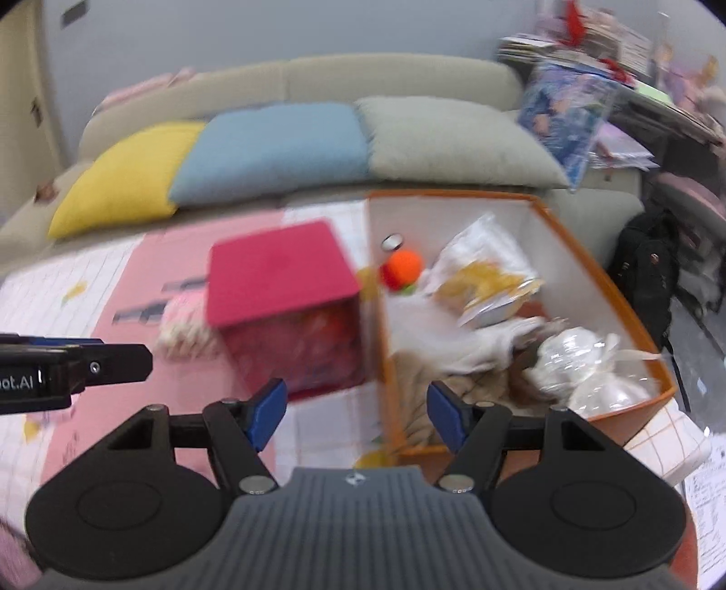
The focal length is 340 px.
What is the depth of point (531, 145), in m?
0.625
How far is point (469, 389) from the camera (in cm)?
24.7
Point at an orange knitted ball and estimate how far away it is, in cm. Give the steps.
Position in the image: (404, 265)
Endpoints: (392, 252), (418, 277)
Size in pixels = sqrt((418 - 392)^2 + (277 - 252)^2) = 36 px
True size: about 4.2 cm
Depth = focal length * true size / size in pixels = 340 * 4.2 / 36 = 39.7 cm
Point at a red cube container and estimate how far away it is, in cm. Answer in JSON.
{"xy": [283, 306], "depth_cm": 23.5}
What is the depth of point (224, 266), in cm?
27.2
